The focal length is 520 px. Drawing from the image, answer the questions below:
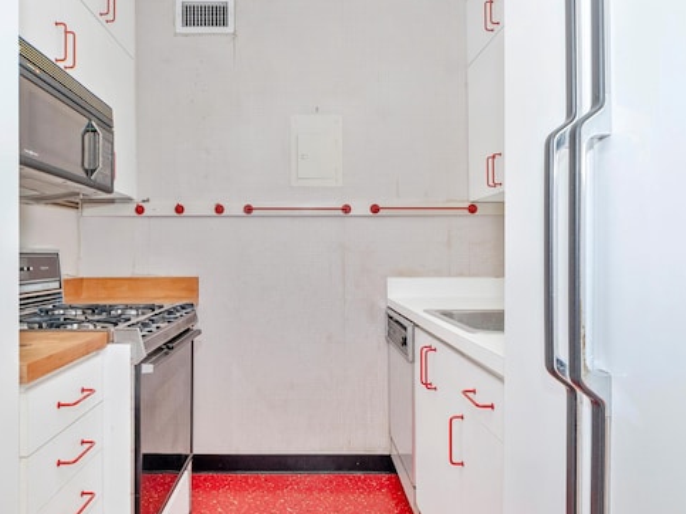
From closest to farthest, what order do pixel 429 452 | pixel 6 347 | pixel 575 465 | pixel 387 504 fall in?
pixel 575 465
pixel 6 347
pixel 429 452
pixel 387 504

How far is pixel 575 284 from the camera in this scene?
0.79m

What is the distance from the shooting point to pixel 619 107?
74cm

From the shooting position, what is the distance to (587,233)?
2.58 ft

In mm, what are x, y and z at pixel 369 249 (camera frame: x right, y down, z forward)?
(133, -42, 2669)

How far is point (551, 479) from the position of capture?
0.94m

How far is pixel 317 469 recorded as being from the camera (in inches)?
104

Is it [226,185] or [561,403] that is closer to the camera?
[561,403]

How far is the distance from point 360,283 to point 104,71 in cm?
152

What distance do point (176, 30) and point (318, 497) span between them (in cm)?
234

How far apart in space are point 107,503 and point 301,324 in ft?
4.35

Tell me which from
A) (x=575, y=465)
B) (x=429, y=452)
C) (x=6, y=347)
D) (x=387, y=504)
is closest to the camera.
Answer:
(x=575, y=465)

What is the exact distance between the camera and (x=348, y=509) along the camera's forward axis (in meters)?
2.29

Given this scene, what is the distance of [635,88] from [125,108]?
2.24 metres

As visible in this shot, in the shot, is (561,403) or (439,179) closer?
(561,403)

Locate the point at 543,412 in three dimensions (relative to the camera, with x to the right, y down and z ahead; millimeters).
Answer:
(361, 281, 980)

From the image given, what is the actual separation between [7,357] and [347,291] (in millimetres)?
1798

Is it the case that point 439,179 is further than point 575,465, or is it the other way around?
point 439,179

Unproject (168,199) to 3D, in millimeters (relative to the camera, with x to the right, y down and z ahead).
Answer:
(-882, -291, 2569)

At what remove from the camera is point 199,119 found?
8.45ft

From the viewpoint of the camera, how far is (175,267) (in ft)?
8.48

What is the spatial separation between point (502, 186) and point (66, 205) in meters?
2.01

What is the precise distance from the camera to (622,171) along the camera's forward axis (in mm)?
739
